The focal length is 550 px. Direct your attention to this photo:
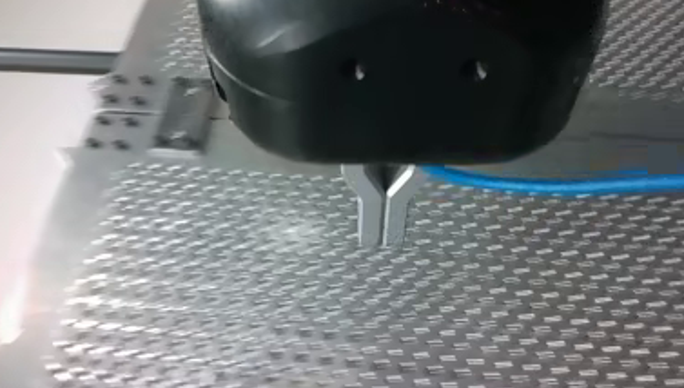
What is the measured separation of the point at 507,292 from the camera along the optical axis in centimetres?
44.1

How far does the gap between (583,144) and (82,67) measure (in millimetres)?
571

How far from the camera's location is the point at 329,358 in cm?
42.0

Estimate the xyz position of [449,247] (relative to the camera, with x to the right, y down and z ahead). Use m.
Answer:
(0.091, 0.045, 0.467)

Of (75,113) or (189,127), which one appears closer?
(189,127)

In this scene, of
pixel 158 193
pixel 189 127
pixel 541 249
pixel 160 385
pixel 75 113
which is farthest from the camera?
pixel 75 113

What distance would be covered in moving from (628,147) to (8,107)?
0.654 m

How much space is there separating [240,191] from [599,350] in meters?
0.328

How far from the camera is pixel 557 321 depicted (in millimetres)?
424

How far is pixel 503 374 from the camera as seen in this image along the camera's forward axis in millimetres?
404

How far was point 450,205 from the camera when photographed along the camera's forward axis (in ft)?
1.612

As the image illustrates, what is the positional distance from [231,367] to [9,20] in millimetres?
572

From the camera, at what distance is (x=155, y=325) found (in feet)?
1.462

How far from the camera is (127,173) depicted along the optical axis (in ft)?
1.757

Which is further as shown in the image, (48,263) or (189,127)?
(189,127)

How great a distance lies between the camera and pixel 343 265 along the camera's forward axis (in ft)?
1.522

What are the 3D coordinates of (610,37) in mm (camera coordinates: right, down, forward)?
(289, -169, 599)

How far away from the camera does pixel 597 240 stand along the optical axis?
462 mm

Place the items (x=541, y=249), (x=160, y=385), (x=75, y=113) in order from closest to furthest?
(x=160, y=385), (x=541, y=249), (x=75, y=113)

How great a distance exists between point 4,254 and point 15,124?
0.172m

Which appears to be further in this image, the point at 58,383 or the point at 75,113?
the point at 75,113

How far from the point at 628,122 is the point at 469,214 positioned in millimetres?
190

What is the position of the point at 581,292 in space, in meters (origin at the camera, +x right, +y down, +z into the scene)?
(0.190, 0.078, 0.437)
